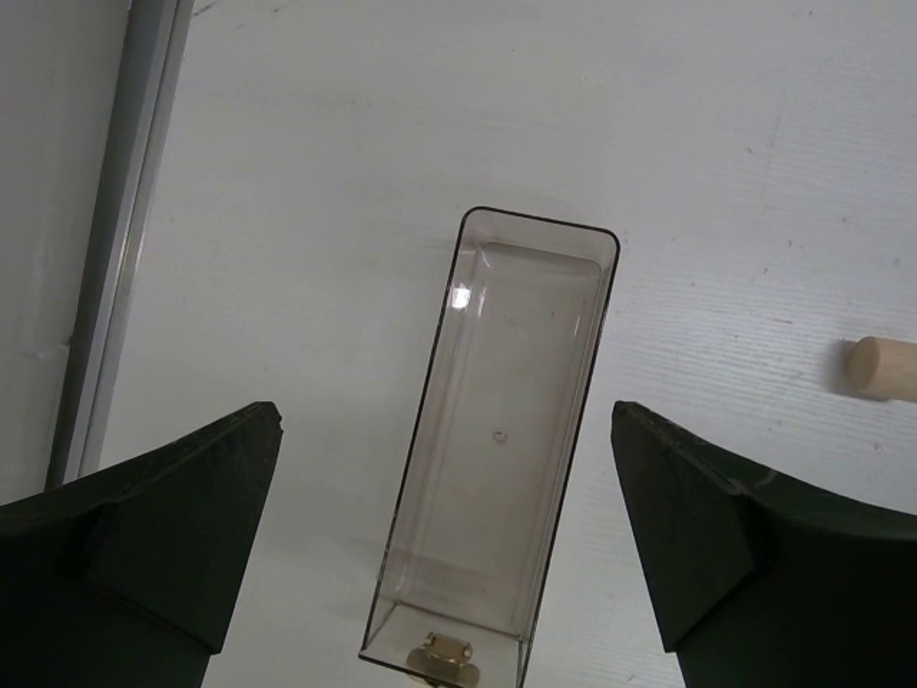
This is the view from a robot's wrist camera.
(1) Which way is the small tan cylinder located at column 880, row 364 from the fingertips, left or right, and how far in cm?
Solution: 21.2 cm right.
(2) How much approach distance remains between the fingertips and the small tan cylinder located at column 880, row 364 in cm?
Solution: About 8.5 cm.
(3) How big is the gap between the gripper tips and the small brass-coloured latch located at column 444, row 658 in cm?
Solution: About 19.5 cm.
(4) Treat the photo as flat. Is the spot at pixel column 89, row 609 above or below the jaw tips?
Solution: Below.
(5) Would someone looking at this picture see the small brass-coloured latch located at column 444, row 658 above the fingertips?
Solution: No.
